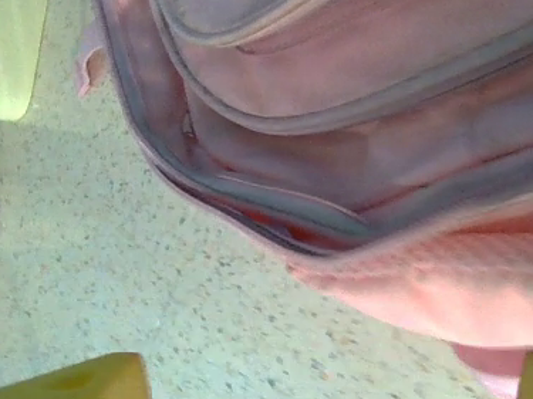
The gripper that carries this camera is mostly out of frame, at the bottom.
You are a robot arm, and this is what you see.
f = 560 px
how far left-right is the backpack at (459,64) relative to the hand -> Should be 3.5 cm to the right.
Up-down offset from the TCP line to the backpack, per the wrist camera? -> 3.3 cm up in the tool frame.
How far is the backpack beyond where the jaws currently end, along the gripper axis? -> The backpack is 8.0 cm ahead.
